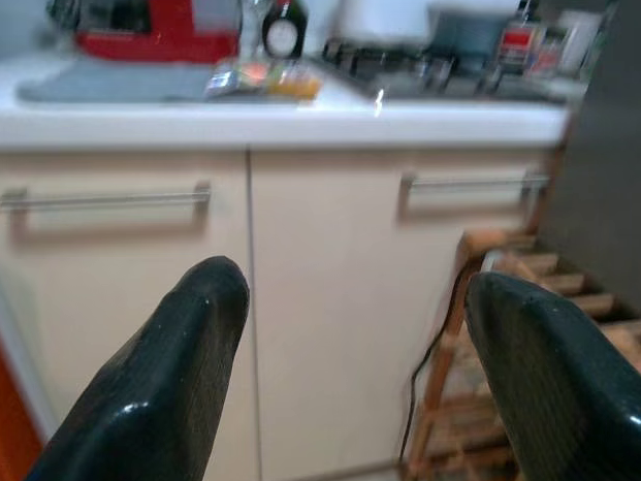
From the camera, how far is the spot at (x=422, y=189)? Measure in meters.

Approximately 0.552 m.

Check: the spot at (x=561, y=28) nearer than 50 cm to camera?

Nope.

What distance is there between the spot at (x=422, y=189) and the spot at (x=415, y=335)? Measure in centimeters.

Approximately 26.4 cm.

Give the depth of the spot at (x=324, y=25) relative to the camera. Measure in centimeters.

Approximately 90.3 cm.

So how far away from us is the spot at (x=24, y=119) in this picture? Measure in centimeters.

Approximately 42.4 cm.

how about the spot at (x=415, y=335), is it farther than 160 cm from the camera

Nope.

